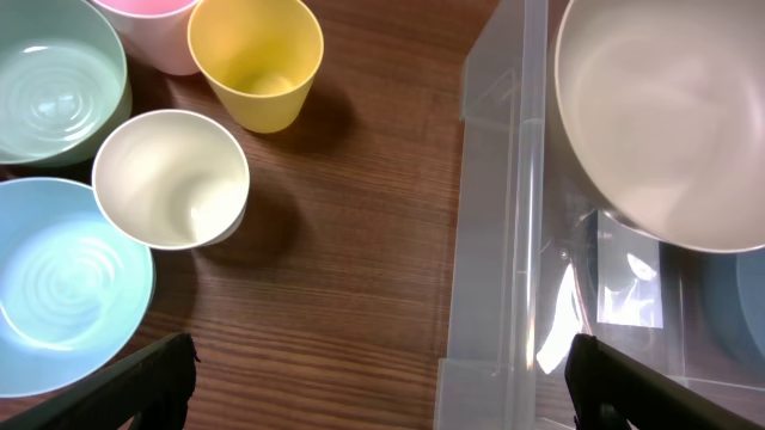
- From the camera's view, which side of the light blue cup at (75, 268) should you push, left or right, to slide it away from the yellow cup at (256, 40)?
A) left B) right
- B) right
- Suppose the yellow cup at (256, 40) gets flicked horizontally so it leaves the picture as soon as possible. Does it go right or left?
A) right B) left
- B) left
